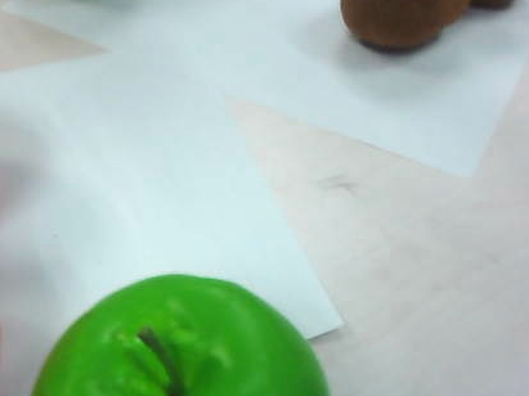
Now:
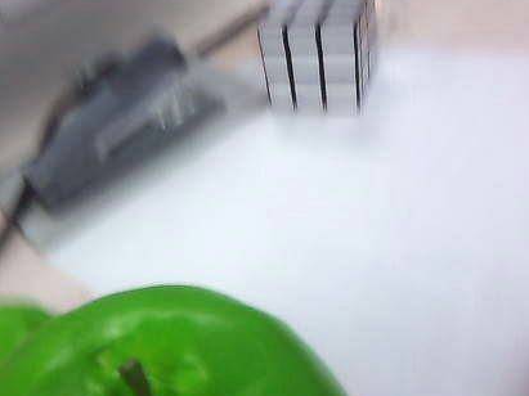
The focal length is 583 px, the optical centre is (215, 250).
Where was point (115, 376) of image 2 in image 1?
moved
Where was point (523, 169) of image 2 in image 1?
out of view
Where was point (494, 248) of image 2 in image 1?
out of view
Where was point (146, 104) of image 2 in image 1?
out of view
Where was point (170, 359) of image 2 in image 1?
moved
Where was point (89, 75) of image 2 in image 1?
out of view
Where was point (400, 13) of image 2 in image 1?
out of view
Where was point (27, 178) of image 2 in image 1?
out of view
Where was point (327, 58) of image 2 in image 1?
out of view
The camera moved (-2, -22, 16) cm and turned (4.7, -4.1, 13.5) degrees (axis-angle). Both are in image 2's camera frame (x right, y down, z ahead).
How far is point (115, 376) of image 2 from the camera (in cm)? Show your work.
In image 1: it moved, so can't triangulate
Depth by eye: about 9.8 cm
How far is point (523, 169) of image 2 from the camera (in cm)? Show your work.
In image 1: out of view, so can't triangulate
Depth by eye: about 29.8 cm
